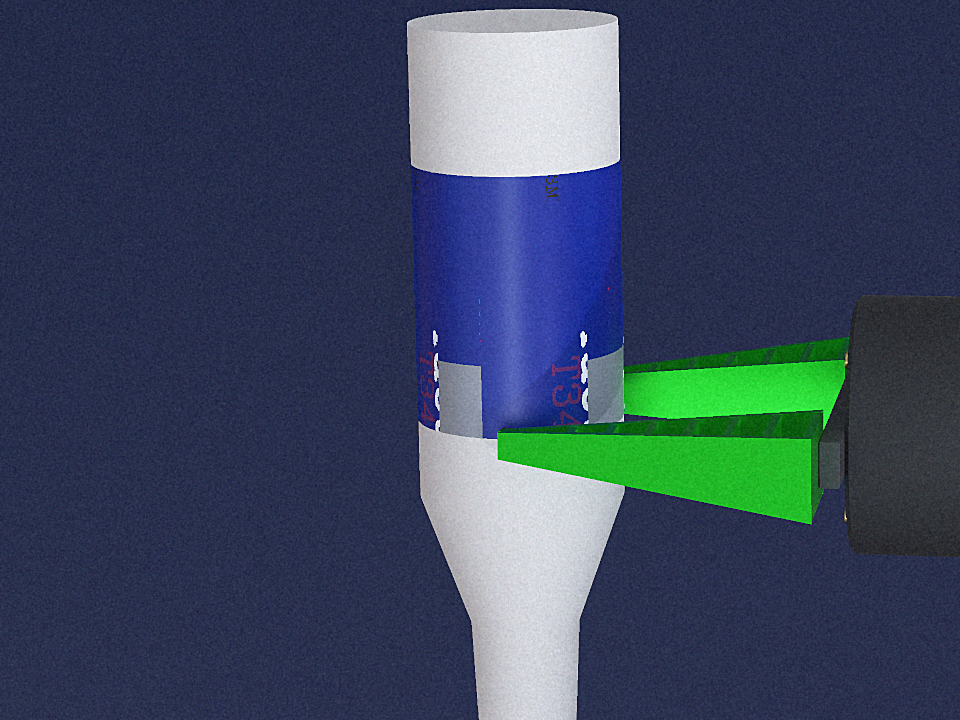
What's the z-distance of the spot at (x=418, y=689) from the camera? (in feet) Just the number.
5.7
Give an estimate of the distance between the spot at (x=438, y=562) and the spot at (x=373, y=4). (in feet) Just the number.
1.4
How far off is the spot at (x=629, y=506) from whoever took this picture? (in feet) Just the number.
6.0
